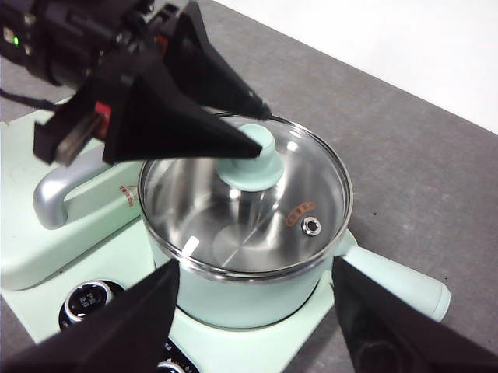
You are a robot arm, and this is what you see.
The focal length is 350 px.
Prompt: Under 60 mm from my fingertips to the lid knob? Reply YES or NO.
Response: NO

